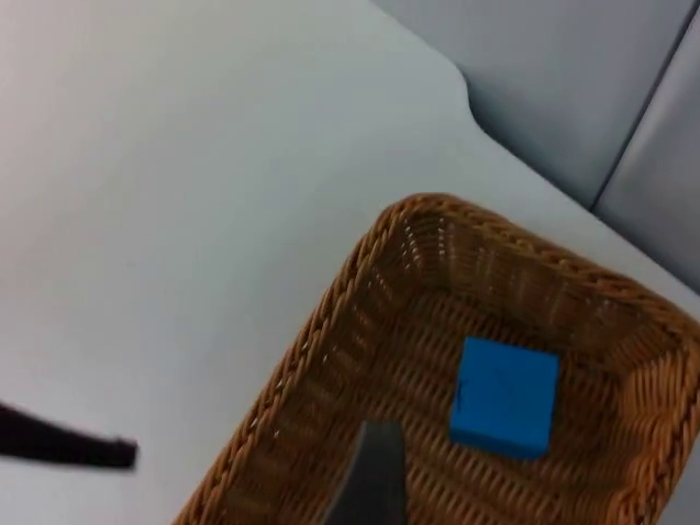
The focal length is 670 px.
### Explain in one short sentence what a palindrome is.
A palindrome is a word or phrase that reads the same forwards and backwards.

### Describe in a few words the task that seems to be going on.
Picking or placing a block

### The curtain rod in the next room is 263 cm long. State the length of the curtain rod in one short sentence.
The curtain rod is 263 cm long.

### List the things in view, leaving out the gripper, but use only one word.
Basket, block, table

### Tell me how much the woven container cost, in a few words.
Can't tell from the photo.

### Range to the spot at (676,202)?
The depth is 16.3 inches.

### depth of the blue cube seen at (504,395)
Around 13.5 inches.

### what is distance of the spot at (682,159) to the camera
It's roughly 15.1 inches from the lens.

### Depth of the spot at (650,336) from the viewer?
The spot at (650,336) sits about 14.1 inches away.

